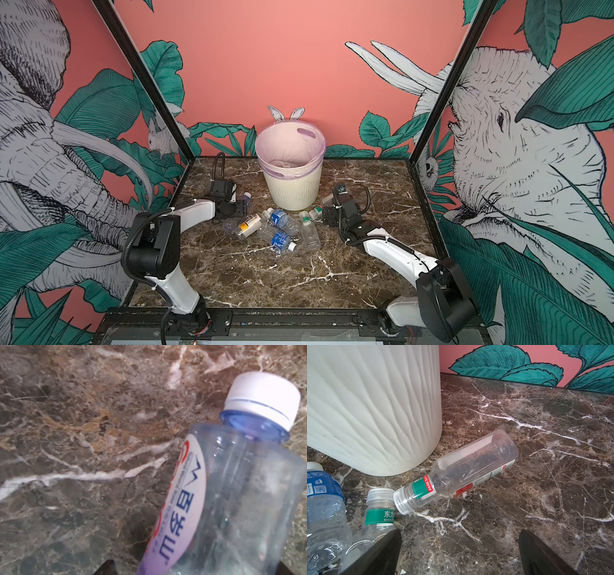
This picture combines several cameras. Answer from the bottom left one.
The white cap @ (263, 397) is how far from the camera? -> 7.5 cm
How far off is the white cap @ (263, 397) from the point at (64, 439)? -> 11.1 cm
Does the point at (54, 560) sit beyond the 20 cm mark from the camera? -> Nope
Measure how much further back the point at (37, 543) is relative to the point at (267, 379). -> 5.4 cm
